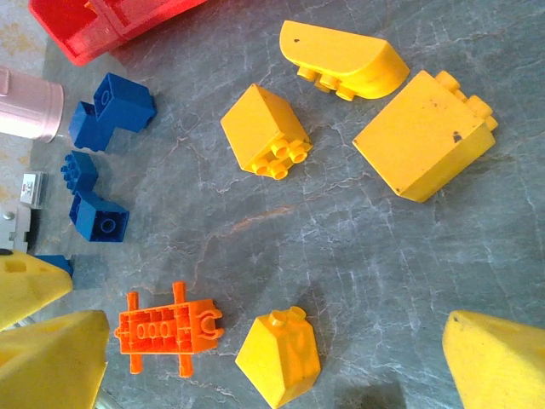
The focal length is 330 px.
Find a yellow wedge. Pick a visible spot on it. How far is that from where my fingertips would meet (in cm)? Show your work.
Where the fingertips would meet: pixel (277, 326), depth: about 9.3 cm
Yellow wedge: pixel (279, 354), depth: about 15.6 cm
Ahead = object depth - fingertip depth = 15.6 - 9.3 = 6.3 cm
Right of the fingertips: about 0.1 cm
Down from the fingertips: about 3.6 cm
Distance = sqrt(ahead^2 + right^2 + down^2) = sqrt(6.3^2 + 0.1^2 + 3.6^2) = 7.3 cm
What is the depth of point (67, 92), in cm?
47.6
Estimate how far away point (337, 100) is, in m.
0.19
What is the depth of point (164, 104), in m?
0.30
